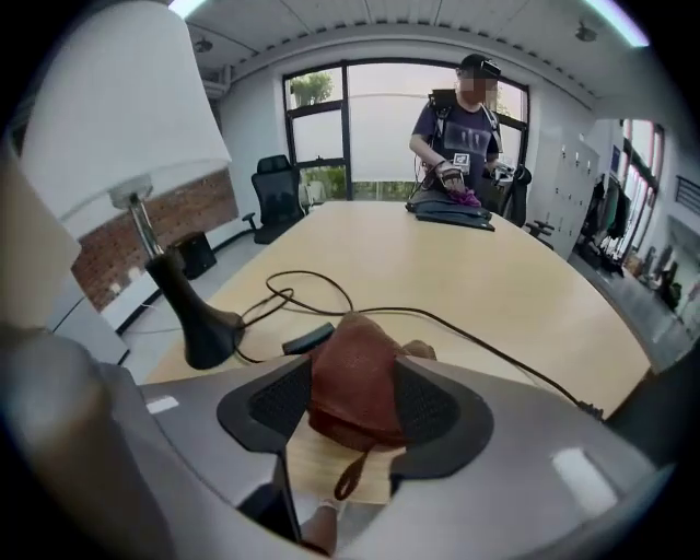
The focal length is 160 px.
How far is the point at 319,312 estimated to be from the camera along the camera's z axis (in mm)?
225

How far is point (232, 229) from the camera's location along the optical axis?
8.238 feet

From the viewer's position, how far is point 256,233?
147.4 centimetres

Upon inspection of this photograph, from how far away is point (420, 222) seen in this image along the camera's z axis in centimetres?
54.8

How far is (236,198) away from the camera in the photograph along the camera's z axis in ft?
8.10

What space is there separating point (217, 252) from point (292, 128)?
89.79 inches

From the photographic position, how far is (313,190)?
2.53 metres

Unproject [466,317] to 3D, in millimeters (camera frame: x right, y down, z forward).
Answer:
(165, 61, 207)

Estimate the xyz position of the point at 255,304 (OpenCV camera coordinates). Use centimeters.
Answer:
(-15.7, 4.7, 24.2)

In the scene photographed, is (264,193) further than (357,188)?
No

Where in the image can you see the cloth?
[353, 383]

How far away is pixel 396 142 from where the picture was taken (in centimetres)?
184.6

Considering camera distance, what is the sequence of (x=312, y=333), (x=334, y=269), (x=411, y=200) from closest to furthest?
(x=312, y=333) → (x=334, y=269) → (x=411, y=200)

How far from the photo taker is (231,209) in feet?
7.95

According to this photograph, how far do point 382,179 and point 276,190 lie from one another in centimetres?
148.5

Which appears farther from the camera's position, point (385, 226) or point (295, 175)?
point (295, 175)

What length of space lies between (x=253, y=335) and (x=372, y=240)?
1.138 ft

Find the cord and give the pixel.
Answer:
[481, 343]

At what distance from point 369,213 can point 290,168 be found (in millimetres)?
1388
